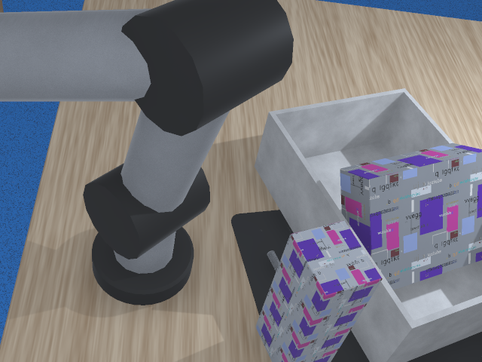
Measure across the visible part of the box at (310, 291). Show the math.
Real span ≈ 10.4 cm
Endpoints: (274, 278), (361, 311)
Apparent span = √((361 − 274)² + (311 − 278)²) = 93 px
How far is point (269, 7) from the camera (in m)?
0.492
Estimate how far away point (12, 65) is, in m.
0.494
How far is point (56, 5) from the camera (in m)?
2.314
